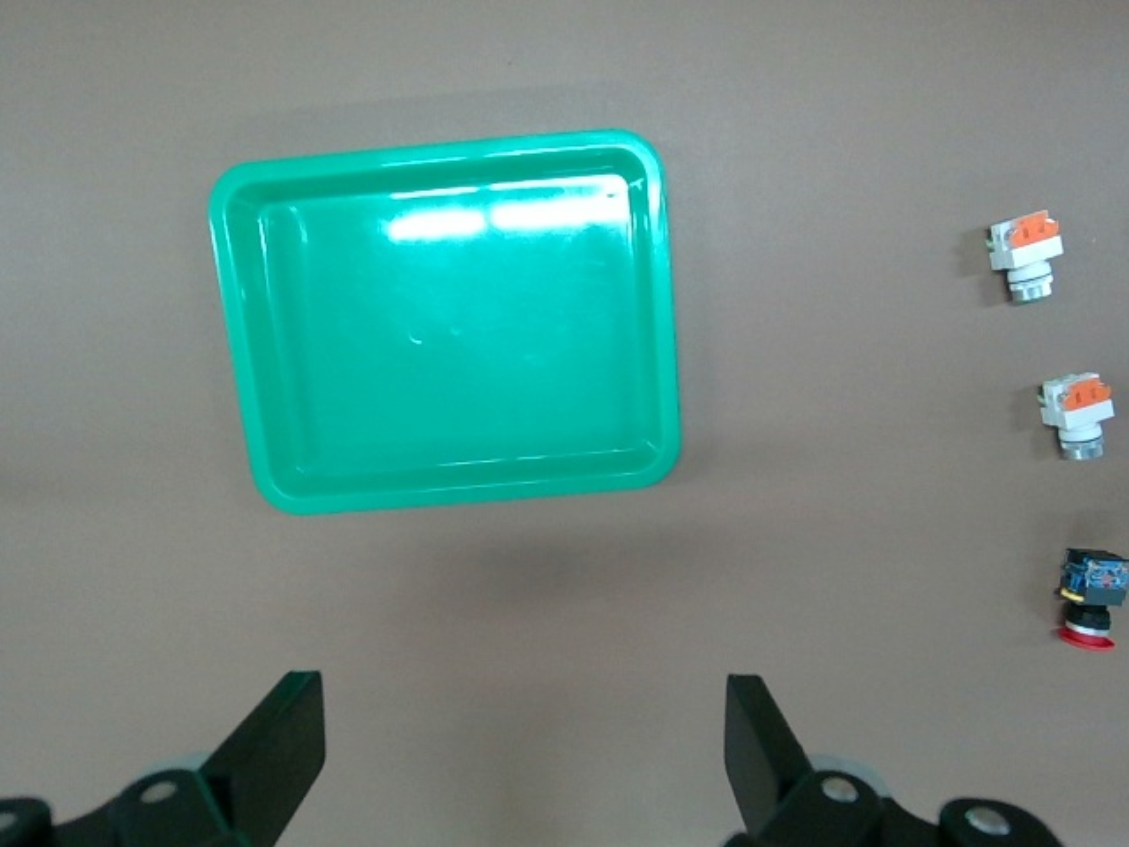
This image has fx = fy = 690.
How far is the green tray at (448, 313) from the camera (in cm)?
51.3
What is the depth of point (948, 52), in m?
0.501
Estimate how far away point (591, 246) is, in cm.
52.1
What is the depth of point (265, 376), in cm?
52.1
